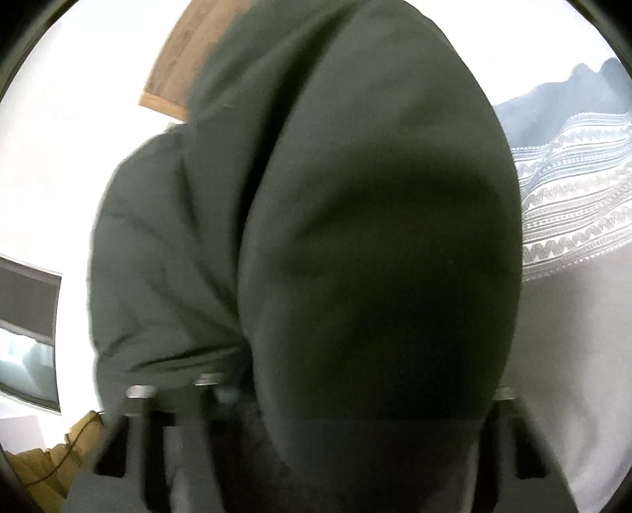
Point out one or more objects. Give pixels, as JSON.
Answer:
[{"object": "tan garment", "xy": [35, 474]}, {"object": "wooden headboard", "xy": [177, 75]}, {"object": "window", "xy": [28, 336]}]

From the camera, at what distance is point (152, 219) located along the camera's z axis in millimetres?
125

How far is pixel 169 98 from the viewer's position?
1.046 meters

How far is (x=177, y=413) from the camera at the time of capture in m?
0.058

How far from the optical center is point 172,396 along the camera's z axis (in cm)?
6.5

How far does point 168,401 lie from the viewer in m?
0.062
